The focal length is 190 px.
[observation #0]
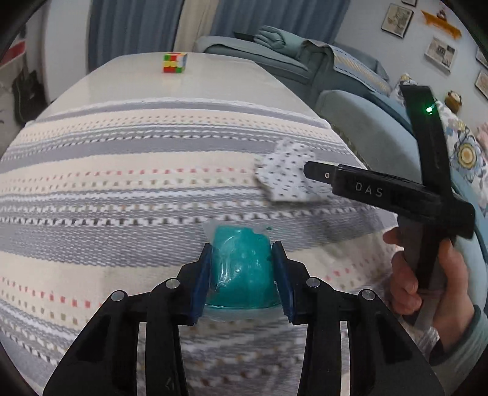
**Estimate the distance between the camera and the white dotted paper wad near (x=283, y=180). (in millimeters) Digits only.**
192

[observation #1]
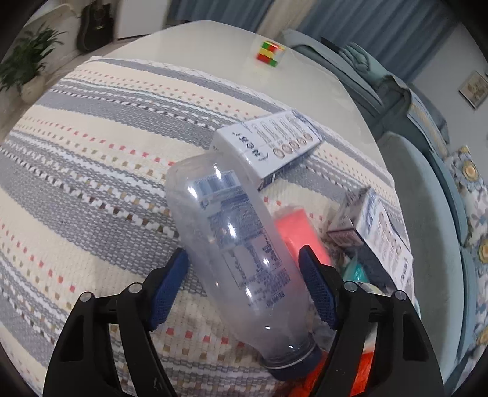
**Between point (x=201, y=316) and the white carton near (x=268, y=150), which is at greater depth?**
white carton near (x=268, y=150)

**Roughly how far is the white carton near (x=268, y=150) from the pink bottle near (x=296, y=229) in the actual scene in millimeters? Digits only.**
65

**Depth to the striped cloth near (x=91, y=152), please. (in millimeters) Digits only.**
122

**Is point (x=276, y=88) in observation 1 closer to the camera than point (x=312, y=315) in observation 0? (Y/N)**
N

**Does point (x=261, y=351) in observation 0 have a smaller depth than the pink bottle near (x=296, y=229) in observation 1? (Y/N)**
Y

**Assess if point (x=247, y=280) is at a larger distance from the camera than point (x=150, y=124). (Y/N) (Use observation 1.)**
N

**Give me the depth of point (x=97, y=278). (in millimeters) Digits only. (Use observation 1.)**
88

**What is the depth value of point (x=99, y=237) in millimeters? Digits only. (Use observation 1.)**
101

